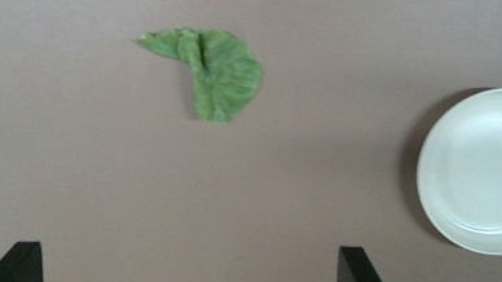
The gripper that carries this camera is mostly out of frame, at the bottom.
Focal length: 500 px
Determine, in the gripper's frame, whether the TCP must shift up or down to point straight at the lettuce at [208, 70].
up
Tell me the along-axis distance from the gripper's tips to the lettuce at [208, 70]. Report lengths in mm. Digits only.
425
